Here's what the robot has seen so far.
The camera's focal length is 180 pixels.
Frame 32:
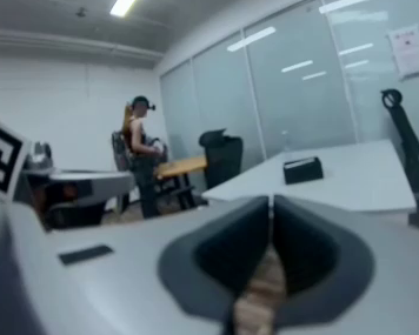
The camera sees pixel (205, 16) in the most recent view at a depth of 7.3 ft.
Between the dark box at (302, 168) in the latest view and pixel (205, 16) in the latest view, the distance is 9.4 ft.
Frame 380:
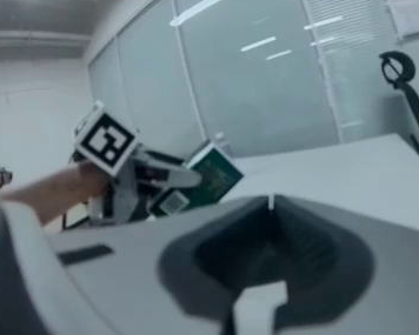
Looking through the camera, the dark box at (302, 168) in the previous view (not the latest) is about 2.6 ft away.
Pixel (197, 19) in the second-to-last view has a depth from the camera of 7.8 ft.
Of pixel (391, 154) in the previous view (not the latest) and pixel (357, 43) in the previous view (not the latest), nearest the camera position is pixel (391, 154) in the previous view (not the latest).
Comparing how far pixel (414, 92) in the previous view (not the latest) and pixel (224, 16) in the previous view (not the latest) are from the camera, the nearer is pixel (414, 92) in the previous view (not the latest).
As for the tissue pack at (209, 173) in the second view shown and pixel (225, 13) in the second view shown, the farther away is pixel (225, 13) in the second view shown.
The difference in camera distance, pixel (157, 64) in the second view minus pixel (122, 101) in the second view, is -1.9 ft.
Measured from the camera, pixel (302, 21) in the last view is 2.4 ft away.
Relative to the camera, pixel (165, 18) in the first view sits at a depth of 9.6 ft.
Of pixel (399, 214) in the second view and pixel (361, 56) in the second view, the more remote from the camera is pixel (361, 56) in the second view.
